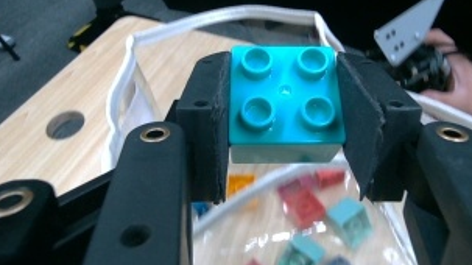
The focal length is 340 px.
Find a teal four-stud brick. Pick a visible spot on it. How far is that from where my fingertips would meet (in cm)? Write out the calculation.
Where the fingertips would meet: pixel (278, 79), depth ~ 10.8 cm
Teal four-stud brick: pixel (287, 100), depth ~ 11.3 cm
Forward = object depth - fingertip depth = 11.3 - 10.8 = 0.5 cm
Right of the fingertips ~ 0.3 cm
Down from the fingertips ~ 0.7 cm
Distance = sqrt(forward**2 + right**2 + down**2) = sqrt(0.5**2 + 0.3**2 + 0.7**2) = 0.9 cm
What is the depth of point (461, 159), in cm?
6.7
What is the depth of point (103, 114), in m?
0.471
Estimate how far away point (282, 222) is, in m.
0.364
